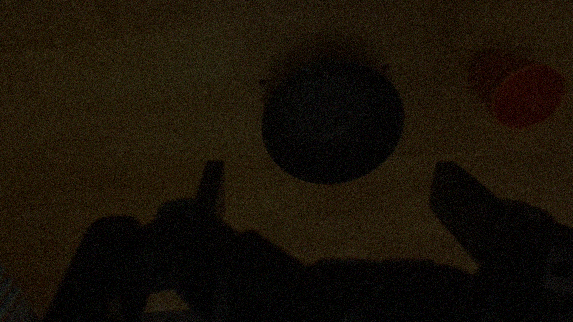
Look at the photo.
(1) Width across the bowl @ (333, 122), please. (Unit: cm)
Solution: 17.2 centimeters
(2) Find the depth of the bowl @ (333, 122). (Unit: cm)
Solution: 54.1 centimeters
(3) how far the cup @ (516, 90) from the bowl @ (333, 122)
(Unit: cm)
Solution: 22.8 centimeters
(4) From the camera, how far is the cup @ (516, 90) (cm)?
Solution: 48.6 centimeters
